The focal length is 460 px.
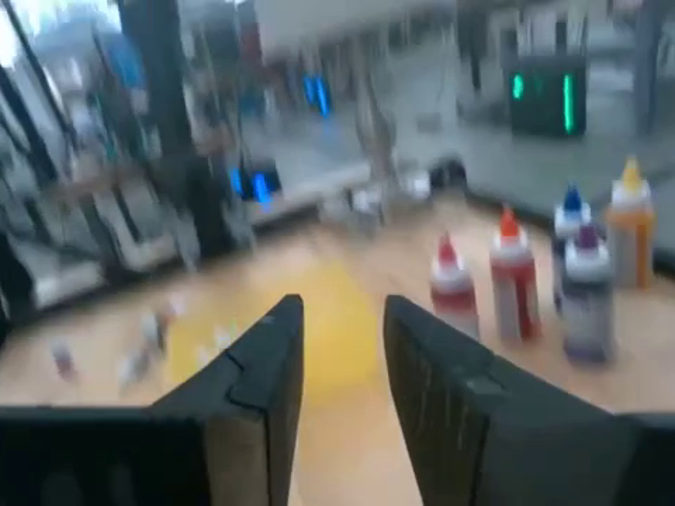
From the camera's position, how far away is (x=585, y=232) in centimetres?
34.3

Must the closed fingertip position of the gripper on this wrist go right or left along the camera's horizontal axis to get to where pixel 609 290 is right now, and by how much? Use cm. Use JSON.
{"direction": "right", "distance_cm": 19.5}

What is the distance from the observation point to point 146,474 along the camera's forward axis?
0.034 m

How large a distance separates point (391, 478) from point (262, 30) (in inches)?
21.28

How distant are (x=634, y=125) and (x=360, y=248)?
12.553 feet

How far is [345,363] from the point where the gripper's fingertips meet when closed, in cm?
31.1

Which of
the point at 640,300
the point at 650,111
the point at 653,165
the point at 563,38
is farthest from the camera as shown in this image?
the point at 563,38

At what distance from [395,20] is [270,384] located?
1.950 ft

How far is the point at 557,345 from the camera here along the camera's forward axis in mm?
407

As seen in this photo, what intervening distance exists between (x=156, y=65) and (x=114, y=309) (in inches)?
13.95

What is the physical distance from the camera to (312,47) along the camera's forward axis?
0.568m

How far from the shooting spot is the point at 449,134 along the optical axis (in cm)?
450.1

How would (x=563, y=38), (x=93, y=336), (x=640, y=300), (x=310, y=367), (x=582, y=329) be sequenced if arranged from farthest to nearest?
(x=563, y=38) → (x=93, y=336) → (x=640, y=300) → (x=310, y=367) → (x=582, y=329)

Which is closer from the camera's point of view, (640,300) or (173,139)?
(640,300)

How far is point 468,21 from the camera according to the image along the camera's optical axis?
14.203 feet

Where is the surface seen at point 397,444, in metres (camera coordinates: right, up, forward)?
(0.044, -0.143, 0.342)

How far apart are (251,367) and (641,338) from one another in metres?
0.424

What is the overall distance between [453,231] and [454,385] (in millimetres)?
584

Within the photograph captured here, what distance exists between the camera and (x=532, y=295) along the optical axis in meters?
0.394

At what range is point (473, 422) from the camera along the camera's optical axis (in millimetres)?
64

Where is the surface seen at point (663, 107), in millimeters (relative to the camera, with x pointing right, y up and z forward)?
(2488, 1119, 3705)

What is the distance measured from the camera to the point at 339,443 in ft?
1.152

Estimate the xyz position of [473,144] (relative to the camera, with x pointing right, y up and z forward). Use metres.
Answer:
(1.190, 0.966, 4.139)

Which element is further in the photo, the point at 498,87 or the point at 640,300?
the point at 498,87

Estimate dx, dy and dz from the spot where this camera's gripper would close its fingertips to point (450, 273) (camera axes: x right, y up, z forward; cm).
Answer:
(8.7, 0.3, 25.3)

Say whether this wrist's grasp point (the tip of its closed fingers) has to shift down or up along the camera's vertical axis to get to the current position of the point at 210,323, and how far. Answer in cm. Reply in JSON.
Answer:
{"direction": "down", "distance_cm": 5.7}

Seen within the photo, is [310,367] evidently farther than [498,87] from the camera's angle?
No
